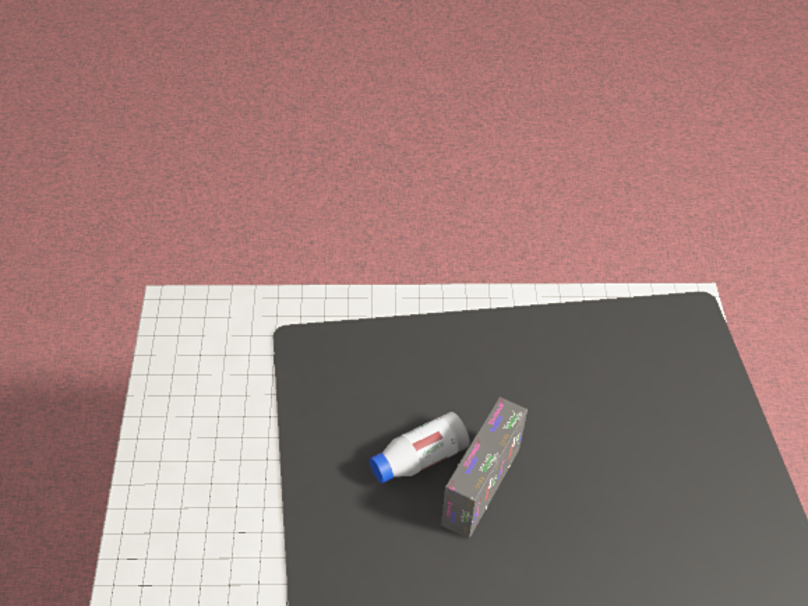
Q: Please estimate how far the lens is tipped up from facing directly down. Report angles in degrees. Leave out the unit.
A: 40
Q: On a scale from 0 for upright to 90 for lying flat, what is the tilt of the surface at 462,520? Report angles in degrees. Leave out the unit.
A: 0
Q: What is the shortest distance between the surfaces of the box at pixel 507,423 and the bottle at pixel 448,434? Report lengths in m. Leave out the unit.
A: 0.014
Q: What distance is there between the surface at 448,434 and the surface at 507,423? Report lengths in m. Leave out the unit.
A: 0.073
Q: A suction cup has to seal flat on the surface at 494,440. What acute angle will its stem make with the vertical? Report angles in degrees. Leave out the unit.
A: 0
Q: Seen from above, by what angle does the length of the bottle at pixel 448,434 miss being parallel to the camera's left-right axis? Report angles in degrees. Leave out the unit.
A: 31
